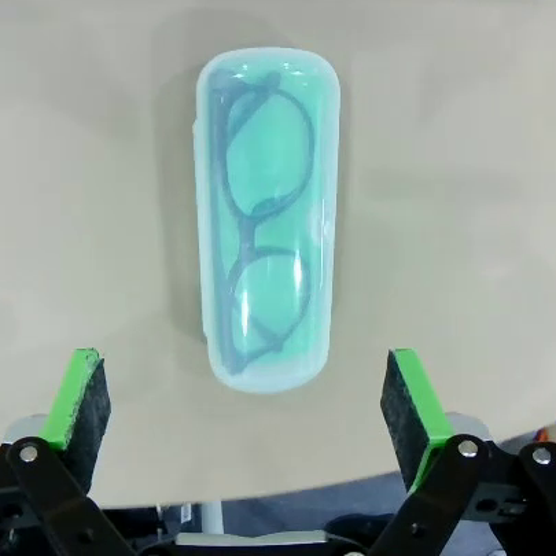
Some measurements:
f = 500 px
What's the actual width across the case @ <264, 254> in millimetres? Use a full sentence.

The case @ <264, 254> is approximately 66 mm in width.

